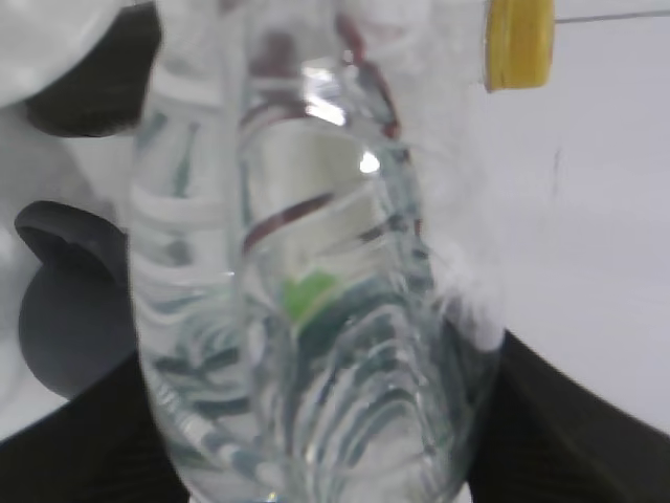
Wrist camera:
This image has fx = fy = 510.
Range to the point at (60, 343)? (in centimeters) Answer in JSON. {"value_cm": 21.2}
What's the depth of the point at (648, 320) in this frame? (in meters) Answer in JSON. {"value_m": 0.414}
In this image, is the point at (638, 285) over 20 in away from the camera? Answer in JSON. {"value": false}
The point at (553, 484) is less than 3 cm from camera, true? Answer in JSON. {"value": false}
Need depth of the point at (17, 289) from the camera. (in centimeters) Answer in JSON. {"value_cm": 23.3}
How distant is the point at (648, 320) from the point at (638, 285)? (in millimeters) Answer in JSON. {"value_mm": 31}
